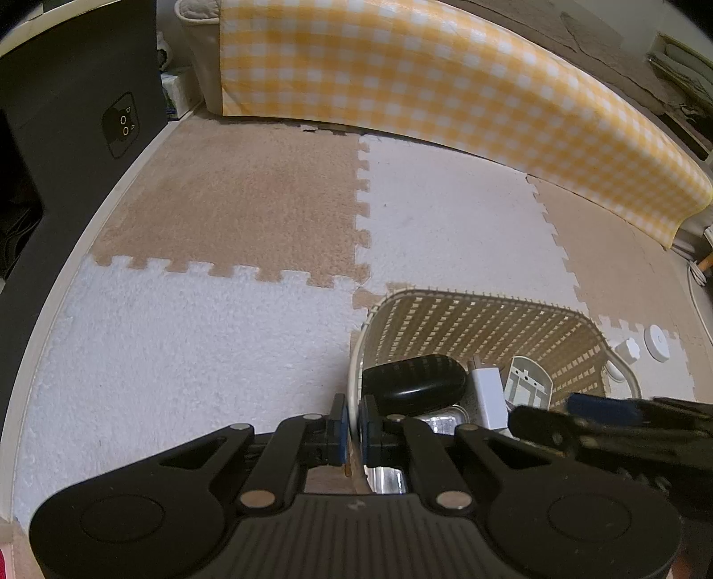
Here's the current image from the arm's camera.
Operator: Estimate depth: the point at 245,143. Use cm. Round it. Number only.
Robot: 39
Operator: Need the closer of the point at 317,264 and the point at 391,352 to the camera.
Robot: point at 391,352
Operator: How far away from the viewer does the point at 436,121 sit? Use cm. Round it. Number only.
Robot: 42
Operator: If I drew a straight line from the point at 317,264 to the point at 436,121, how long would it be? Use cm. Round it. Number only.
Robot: 31
